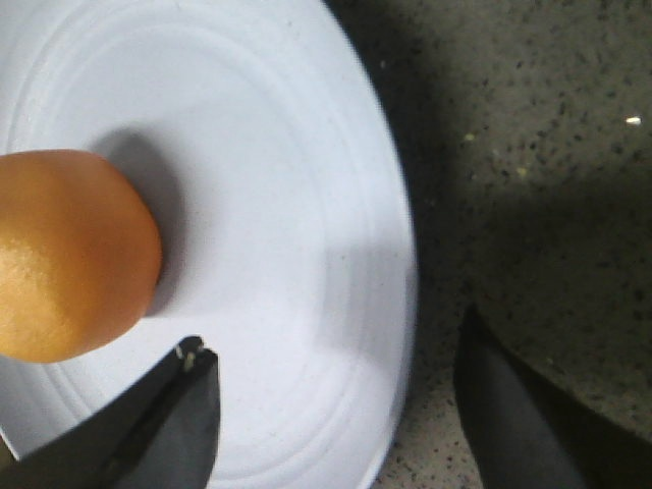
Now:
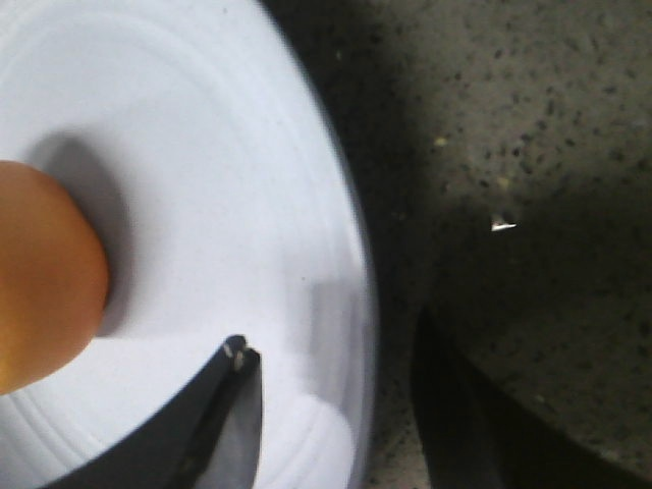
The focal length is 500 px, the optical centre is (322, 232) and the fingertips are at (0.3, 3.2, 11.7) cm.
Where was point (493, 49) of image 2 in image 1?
[515, 60]
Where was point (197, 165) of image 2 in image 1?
[251, 158]
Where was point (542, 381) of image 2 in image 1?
[551, 345]
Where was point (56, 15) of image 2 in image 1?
[131, 24]
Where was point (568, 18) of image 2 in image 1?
[578, 36]
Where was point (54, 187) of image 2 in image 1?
[117, 176]
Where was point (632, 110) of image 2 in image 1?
[629, 111]
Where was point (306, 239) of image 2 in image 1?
[348, 222]
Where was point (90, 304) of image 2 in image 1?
[142, 283]
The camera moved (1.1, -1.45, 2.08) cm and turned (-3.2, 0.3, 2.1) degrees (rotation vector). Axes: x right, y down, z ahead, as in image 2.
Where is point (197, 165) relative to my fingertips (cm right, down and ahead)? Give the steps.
Match in image 1: (251, 158)
Lens distortion: small
With the camera's turn undone = (251, 158) rotated by (3.2, -0.3, -2.1) degrees = (244, 132)
Parallax in x = 244 - 197 = 47 px
Pixels from centre = 244 - 322 = -78 px
Depth = (focal length * move right - pixels from centre * move ahead) / parallax = (500 * 1.1 - (-78) * 2.08) / 47 = (550 - (-162.24)) / 47 = 712.24 / 47 = 15.2 cm
Right of the camera = (x - centre x) * depth / focal length = (197 - 322) * 15.2 / 500 = -3.8 cm
Down from the camera = (y - centre y) * depth / focal length = (165 - 232) * 15.2 / 500 = -2.0 cm
From the fingertips = (right, down, depth) - fingertips = (-3.8, -2.0, 15.2) - (0.3, 3.2, 11.7) = (-4.1, -5.2, 3.5) cm
If I closed now, would that point be between the fingertips? no
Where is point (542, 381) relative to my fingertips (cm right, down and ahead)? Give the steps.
Match in image 1: (551, 345)
Lens distortion: small
With the camera's turn undone = (551, 345) rotated by (3.2, -0.3, -2.1) degrees = (549, 307)
Parallax in y = 307 - 381 = -74 px
Pixels from centre = 307 - 232 = 75 px
Depth = (focal length * move down - pixels from centre * move ahead) / parallax = (500 * (-1.45) - 75 * 2.08) / (-74) = (-725 - 156) / (-74) = -881 / (-74) = 11.9 cm
Right of the camera = (x - centre x) * depth / focal length = (542 - 322) * 11.9 / 500 = 5.2 cm
Down from the camera = (y - centre y) * depth / focal length = (381 - 232) * 11.9 / 500 = 3.5 cm
From the fingertips = (right, down, depth) - fingertips = (5.2, 3.5, 11.9) - (0.3, 3.2, 11.7) = (4.9, 0.3, 0.2) cm
If I closed now, would that point be between the fingertips? maybe
